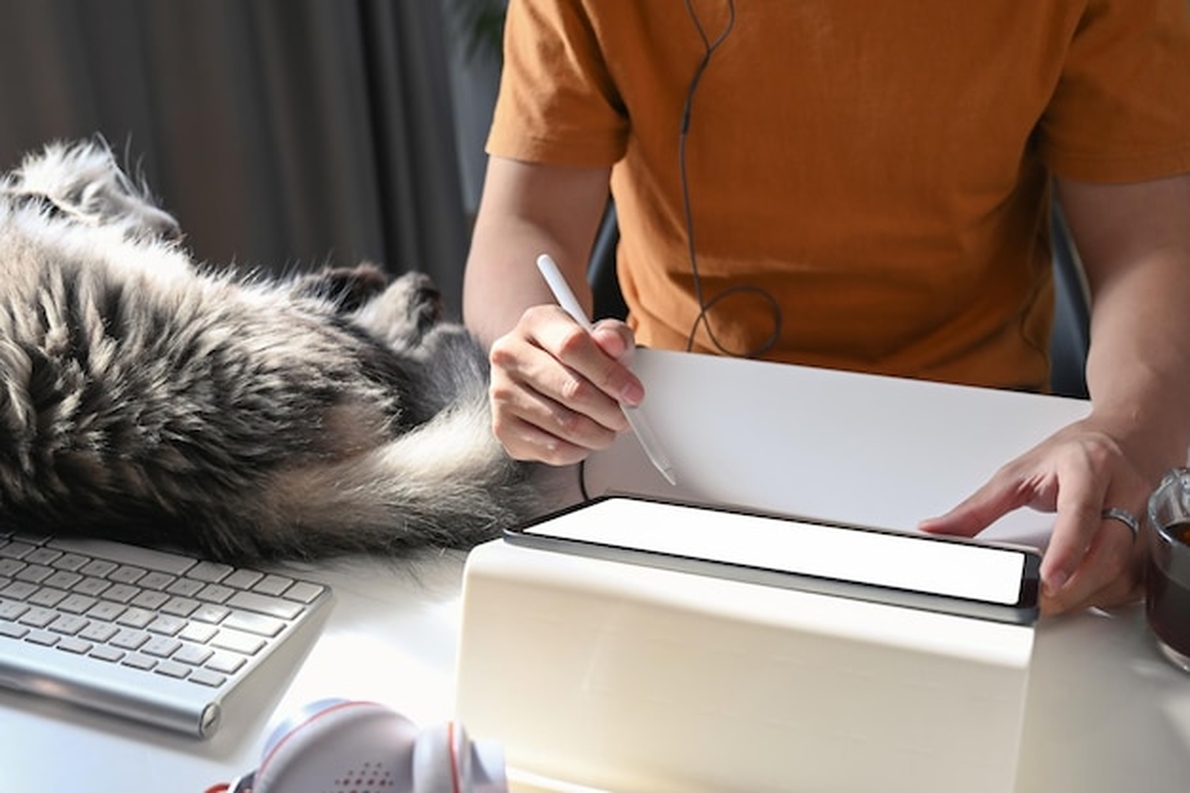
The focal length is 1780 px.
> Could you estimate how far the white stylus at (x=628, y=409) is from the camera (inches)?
About 33.6 in.
